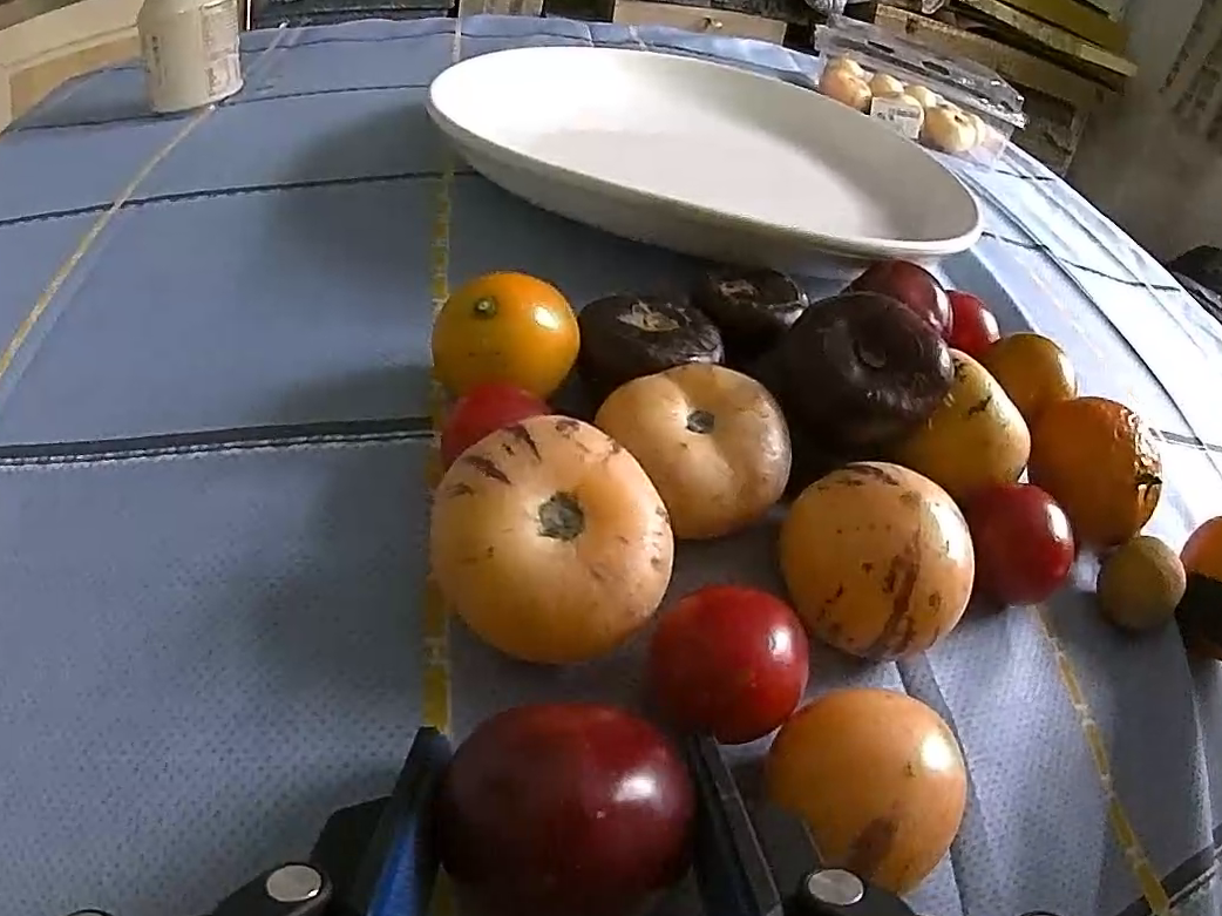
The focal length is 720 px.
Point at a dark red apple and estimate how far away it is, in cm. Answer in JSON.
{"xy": [561, 807], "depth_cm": 9.2}
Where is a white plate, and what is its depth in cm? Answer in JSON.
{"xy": [697, 156], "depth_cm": 31.8}
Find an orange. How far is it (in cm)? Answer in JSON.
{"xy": [1094, 459], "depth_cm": 16.5}
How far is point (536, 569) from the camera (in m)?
0.128
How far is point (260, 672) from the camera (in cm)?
13.8
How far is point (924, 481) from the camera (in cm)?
14.4
